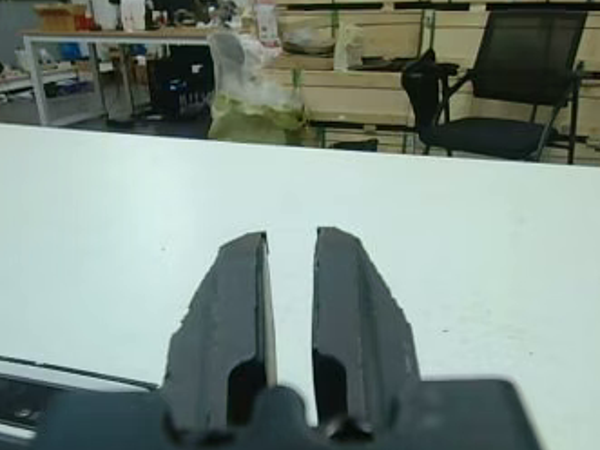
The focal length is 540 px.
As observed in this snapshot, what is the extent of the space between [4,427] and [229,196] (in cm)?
36.2

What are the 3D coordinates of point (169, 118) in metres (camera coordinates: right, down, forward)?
(-0.926, -0.748, 3.870)

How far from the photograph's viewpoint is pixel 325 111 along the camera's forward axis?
2.806 meters

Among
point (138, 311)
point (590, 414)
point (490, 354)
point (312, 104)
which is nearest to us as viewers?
point (590, 414)

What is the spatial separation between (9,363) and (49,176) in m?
0.414

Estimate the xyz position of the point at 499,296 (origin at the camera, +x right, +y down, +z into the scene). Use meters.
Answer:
(0.137, 0.049, 0.369)

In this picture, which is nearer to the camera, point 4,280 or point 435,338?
point 435,338

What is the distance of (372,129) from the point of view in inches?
108.06

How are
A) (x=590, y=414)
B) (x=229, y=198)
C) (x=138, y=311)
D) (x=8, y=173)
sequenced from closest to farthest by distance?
(x=590, y=414) → (x=138, y=311) → (x=229, y=198) → (x=8, y=173)

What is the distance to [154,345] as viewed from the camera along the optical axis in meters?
0.315

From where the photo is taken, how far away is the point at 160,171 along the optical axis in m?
0.644

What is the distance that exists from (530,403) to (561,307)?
109 millimetres

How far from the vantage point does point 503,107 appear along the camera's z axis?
249.2 cm

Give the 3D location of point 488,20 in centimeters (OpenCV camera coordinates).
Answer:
(79.5, -85.7, 234.9)

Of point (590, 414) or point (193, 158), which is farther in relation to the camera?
point (193, 158)

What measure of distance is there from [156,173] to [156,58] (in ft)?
11.396

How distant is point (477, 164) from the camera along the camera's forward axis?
661 millimetres

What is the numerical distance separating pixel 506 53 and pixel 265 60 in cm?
109.9

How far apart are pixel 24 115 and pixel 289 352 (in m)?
4.113

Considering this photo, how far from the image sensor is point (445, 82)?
2301 mm

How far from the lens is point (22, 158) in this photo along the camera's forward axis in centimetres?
70.1

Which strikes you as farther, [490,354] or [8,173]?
[8,173]

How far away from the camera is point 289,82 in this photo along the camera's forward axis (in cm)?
278.9
